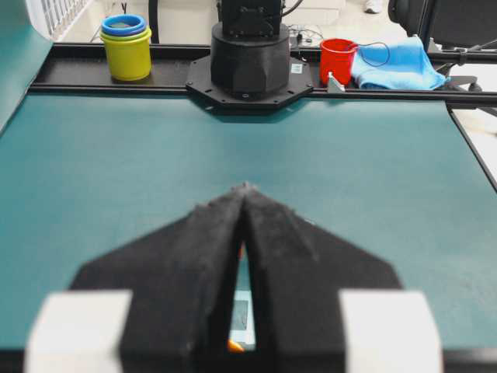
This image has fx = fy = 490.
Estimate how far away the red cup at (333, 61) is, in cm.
84.2
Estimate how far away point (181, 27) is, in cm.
239.4
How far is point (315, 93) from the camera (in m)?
0.850
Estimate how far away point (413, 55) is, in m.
0.917
